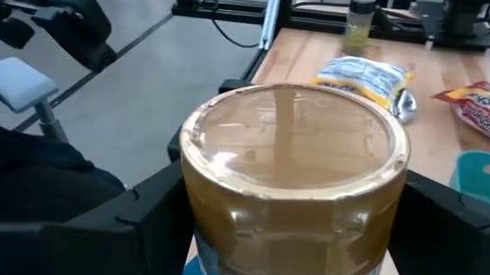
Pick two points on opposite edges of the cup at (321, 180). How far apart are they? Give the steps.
True size ≈ 5.4 cm
Edge pixels: (184, 180), (405, 180)
Apparent size = 405 − 184 = 221 px
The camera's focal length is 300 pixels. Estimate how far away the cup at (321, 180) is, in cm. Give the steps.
Distance = focal length × true size / apparent size = 300 × 5.4 / 221 = 7.3 cm
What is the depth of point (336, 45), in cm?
61.7
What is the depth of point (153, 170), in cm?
141.3
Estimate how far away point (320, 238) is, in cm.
6.5
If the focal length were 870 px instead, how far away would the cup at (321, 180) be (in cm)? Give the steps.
Distance = focal length × true size / apparent size = 870 × 5.4 / 221 = 21.3 cm
